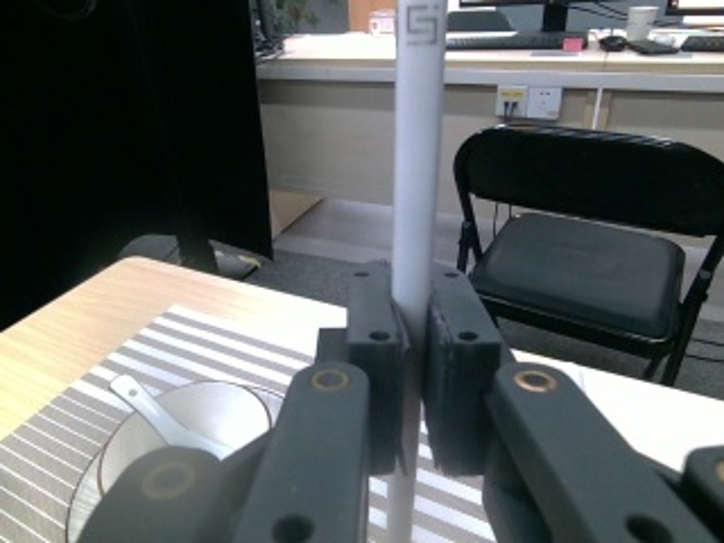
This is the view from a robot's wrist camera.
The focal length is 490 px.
Q1. What is the distance between the camera and the long beige desk seen at x=557, y=59?
A1. From where the picture was taken, the long beige desk seen at x=557, y=59 is about 1.29 meters away.

Q2. The long beige desk seen at x=557, y=59 is how far from the surface at x=713, y=250?
A2. Measured in 3D, the distance from the surface at x=713, y=250 to the long beige desk seen at x=557, y=59 is 0.75 meters.

Q3. In three-dimensional space, how far apart are the white wall socket seen at x=530, y=102 and the surface at x=145, y=39?
A3. The segment joining the white wall socket seen at x=530, y=102 and the surface at x=145, y=39 has a length of 1.10 meters.

Q4. Give me the depth of the white wall socket seen at x=530, y=102.
A4. Judging by eye, the white wall socket seen at x=530, y=102 is 1.33 meters from the camera.

